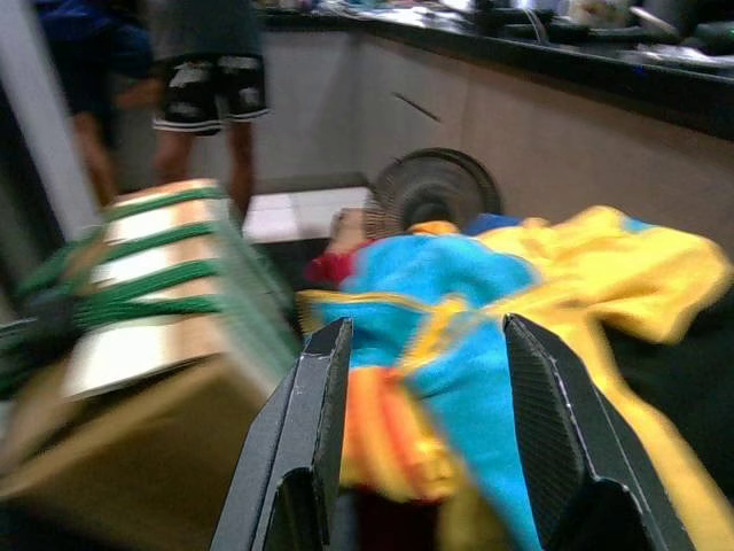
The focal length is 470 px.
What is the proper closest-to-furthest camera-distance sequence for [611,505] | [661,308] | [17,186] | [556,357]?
[611,505] → [556,357] → [661,308] → [17,186]

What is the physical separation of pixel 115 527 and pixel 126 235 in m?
0.170

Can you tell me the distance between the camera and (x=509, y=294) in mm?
292

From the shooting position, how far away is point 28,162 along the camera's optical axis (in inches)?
34.28

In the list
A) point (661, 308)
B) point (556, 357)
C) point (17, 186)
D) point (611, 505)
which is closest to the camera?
point (611, 505)

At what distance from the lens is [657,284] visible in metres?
0.281

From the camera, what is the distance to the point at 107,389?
0.645 ft

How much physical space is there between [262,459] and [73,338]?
0.200 metres

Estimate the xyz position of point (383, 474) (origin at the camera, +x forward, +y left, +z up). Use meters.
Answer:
(0.244, -0.004, -0.102)

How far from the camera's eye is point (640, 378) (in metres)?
0.260

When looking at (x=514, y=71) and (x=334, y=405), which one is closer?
(x=334, y=405)

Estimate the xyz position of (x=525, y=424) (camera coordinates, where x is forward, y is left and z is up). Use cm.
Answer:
(9.2, -2.9, -2.9)

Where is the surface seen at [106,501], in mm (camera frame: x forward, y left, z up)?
(212, 122, -101)

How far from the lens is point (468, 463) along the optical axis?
0.235 m

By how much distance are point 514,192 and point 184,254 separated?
84.4 cm

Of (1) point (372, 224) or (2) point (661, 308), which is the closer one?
(2) point (661, 308)

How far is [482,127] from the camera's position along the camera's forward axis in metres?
1.091

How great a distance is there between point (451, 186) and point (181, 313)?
2.887ft

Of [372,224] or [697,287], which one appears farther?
[372,224]

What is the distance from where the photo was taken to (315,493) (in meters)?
0.068

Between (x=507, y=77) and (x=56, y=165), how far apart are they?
0.941m

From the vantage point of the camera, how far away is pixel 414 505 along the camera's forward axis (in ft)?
0.842

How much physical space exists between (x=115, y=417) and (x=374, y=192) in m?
0.860
